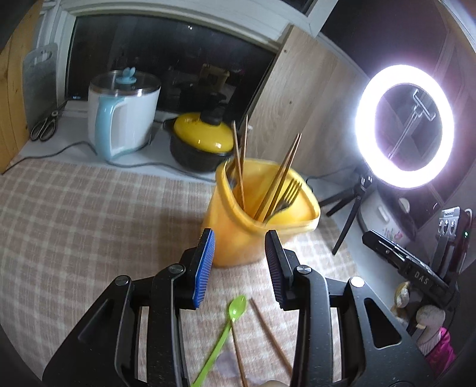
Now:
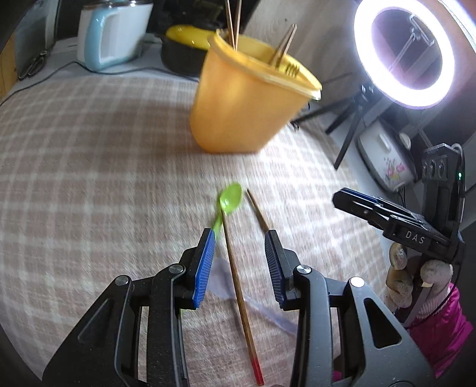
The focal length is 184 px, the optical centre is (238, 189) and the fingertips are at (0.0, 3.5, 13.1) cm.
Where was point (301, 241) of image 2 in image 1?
[295, 331]
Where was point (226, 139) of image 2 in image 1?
[234, 253]
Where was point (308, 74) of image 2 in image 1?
[309, 193]
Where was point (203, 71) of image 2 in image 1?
[212, 203]
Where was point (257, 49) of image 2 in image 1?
[261, 169]
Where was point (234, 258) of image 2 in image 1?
[239, 350]
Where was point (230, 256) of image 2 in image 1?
[236, 349]
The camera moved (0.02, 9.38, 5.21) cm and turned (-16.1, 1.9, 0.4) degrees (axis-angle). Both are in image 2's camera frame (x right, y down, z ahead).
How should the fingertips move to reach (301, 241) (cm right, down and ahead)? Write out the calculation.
Match in image 1: (295, 331)
Lens distortion: too large to triangulate
Depth ≈ 24.4 cm
Right of the camera ≈ 9.0 cm
Down from the camera ≈ 7.4 cm
From the fingertips = (right, down, depth) - fingertips = (9.0, 7.4, 24.4) - (0.0, 3.5, 13.1) = (9.0, 3.9, 11.3) cm
Between the fingers? no
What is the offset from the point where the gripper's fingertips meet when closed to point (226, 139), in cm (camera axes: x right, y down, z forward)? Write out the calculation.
Match in image 1: (234, 253)
Lens distortion: too large to triangulate
Depth ≈ 22.9 cm
Right of the camera ≈ -1.5 cm
Down from the camera ≈ -6.4 cm
From the fingertips = (right, down, depth) - fingertips = (-1.5, -6.4, 22.9) - (0.0, 3.5, 13.1) = (-1.5, -9.9, 9.8) cm
Between the fingers? no
